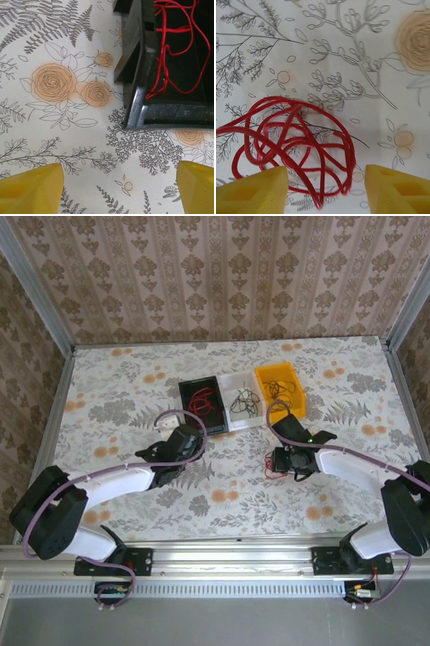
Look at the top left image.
Relative to where the hand is now, is the black bin near 186,114 left or right?
=> The answer is right.
How far ahead of the fingertips is the black bin near 186,114, measured along the gripper's pointing direction? A rough figure will do.
=> Around 0.06 metres to go.
